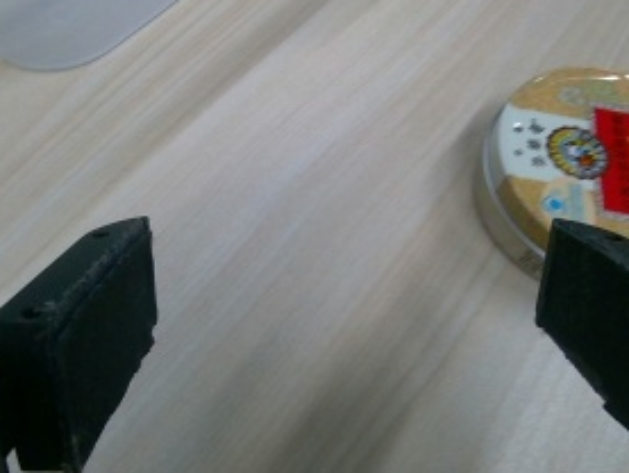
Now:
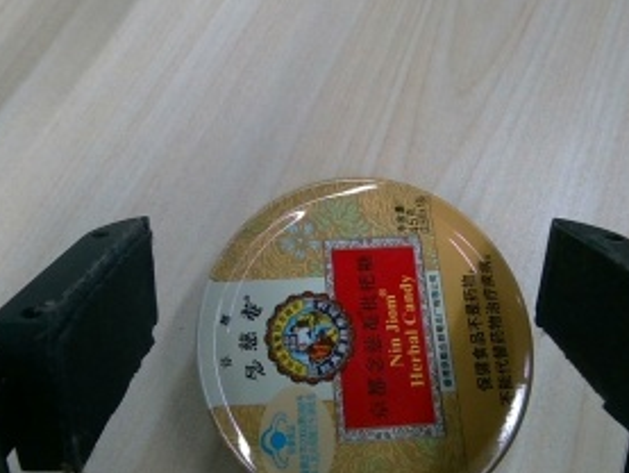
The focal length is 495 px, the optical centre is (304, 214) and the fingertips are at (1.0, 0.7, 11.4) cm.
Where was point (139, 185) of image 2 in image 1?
[420, 68]
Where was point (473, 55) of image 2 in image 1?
out of view
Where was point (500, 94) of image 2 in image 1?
out of view
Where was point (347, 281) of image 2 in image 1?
[604, 127]
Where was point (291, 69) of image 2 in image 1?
[537, 21]
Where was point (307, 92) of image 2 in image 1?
[548, 37]
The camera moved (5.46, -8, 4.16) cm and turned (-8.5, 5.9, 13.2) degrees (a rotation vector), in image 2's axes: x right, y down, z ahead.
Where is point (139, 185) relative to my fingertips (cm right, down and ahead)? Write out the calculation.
In image 1: (420, 68)
Lens distortion: small
Corrected for the turn = (420, 68) rotated by (8.5, -5.9, -13.2) degrees = (327, -31)
Disparity in y = -31 − 185 = -216 px
Pixels from centre = -31 − 214 = -245 px
Depth = (focal length × move down − pixels from centre × move ahead) / disparity = (495 × (-8) − (-245) × 4.16) / (-216) = (-3960 − (-1019.2)) / (-216) = -2940.8 / (-216) = 13.6 cm
Right of the camera = (x − centre x) × depth / focal length = (139 − 304) × 13.6 / 495 = -4.5 cm
Down from the camera = (y − centre y) × depth / focal length = (185 − 214) × 13.6 / 495 = -0.8 cm
Offset = (right, down, depth) − fingertips = (-4.5, -0.8, 13.6) − (1.0, 0.7, 11.4) = (-5.5, -1.5, 2.2) cm
If I closed now, would that point be between the fingertips? no
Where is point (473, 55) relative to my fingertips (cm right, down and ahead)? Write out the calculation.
In image 1: out of view, so can't triangulate
Depth ≈ 15.3 cm
Right of the camera = (x − centre x) × depth / focal length = (473 − 304) × 15.3 / 495 = 5.2 cm
Down from the camera = (y − centre y) × depth / focal length = (55 − 214) × 15.3 / 495 = -4.9 cm
Offset = (right, down, depth) − fingertips = (5.2, -4.9, 15.3) − (1.0, 0.7, 11.4) = (4.2, -5.6, 3.9) cm
If I closed now, would that point be between the fingertips? no
